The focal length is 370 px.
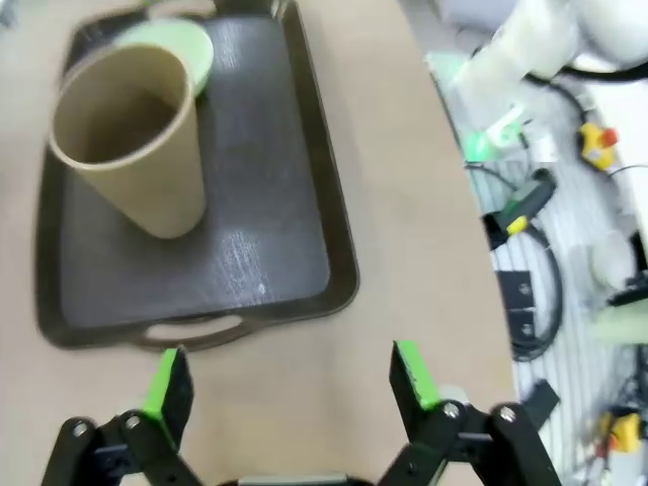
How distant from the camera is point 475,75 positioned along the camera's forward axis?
522 millimetres

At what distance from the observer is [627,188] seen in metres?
0.58

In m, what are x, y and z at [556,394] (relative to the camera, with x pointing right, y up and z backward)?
(0.386, -0.232, -0.472)

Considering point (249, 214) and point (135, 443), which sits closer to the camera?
point (135, 443)

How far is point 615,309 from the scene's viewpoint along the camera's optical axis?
478mm

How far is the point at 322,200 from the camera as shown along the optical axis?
13.38 inches

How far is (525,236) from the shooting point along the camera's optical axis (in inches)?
21.66

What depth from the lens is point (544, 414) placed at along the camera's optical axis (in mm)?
459

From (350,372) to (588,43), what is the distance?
0.52 metres

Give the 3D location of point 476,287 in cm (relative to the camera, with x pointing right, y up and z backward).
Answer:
(16.3, -3.7, -35.1)

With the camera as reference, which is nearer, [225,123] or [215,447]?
[215,447]

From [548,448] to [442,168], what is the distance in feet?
1.61

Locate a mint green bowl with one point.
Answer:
[178, 46]

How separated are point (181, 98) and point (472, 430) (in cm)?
23.4

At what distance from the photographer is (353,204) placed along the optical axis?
0.35m

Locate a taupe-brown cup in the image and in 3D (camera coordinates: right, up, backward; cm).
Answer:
[132,142], at (-14.3, 8.4, -25.2)

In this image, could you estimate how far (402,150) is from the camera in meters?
0.38

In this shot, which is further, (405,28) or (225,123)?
(405,28)

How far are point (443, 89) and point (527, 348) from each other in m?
0.46
